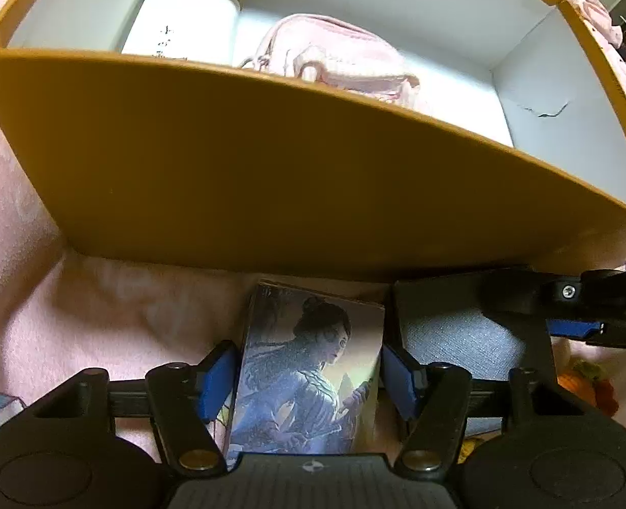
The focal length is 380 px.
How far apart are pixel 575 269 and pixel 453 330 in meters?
0.096

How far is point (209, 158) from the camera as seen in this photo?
0.083 meters

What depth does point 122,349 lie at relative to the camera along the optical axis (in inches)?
4.94

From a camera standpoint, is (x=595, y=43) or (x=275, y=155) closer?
(x=275, y=155)

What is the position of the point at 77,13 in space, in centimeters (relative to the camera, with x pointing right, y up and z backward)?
(-7.4, 7.6, -8.4)

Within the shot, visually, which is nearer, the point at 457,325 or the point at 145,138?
the point at 145,138

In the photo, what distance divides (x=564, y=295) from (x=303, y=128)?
123mm

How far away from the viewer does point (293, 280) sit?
0.163 meters

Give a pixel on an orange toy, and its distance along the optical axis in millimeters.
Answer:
(581, 385), 172 millimeters

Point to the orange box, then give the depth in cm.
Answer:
(259, 174), 9.1 cm

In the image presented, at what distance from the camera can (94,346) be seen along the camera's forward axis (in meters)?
0.122

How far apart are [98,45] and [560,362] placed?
294 millimetres

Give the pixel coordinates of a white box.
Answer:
(183, 26)

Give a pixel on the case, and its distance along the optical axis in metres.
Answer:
(463, 337), 0.148 metres

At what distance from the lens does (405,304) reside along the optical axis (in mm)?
152

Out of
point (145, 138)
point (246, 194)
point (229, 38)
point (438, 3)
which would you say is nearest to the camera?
point (145, 138)

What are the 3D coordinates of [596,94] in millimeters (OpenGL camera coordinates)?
(203, 115, -197)

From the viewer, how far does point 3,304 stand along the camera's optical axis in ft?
0.301

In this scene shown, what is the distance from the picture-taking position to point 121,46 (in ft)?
0.495

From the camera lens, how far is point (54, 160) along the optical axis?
3.02 inches

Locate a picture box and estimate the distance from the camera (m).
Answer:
(310, 372), 0.138 m

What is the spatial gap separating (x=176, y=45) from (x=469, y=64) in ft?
0.848
